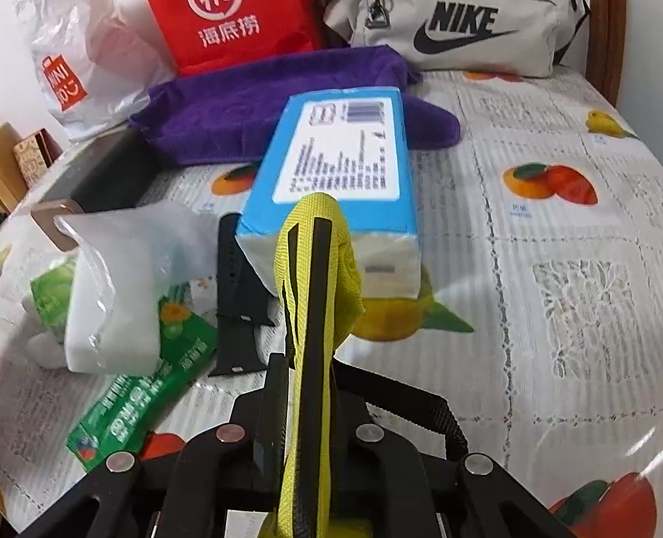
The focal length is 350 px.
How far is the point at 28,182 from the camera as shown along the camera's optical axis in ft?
2.411

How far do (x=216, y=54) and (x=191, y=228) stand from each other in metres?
0.355

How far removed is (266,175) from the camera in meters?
0.193

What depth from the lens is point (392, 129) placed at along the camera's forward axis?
203 mm

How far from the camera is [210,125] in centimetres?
38.4

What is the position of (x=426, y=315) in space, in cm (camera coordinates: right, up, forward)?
(5.1, -2.5, 18.6)

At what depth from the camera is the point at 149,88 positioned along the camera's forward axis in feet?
1.443

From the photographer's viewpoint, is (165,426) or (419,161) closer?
(165,426)

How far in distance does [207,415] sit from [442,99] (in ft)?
1.220

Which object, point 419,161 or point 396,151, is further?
point 419,161

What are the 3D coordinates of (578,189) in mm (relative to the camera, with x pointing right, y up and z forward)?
(199, 63, 227)

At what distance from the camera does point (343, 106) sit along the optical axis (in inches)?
9.03

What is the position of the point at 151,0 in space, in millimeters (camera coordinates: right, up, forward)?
(-257, 408, 362)

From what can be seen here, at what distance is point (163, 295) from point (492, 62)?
457 millimetres

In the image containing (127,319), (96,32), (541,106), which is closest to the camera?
(127,319)

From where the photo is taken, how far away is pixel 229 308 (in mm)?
200

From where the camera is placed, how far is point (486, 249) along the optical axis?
207 mm

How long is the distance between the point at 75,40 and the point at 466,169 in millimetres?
546

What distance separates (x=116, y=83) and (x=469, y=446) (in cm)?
60.5

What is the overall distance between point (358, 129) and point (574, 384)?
0.192 m

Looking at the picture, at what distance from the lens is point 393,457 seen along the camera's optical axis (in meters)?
0.070

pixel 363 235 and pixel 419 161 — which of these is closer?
pixel 363 235

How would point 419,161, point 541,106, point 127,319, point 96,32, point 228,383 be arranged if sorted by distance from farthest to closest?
point 96,32 → point 541,106 → point 419,161 → point 228,383 → point 127,319
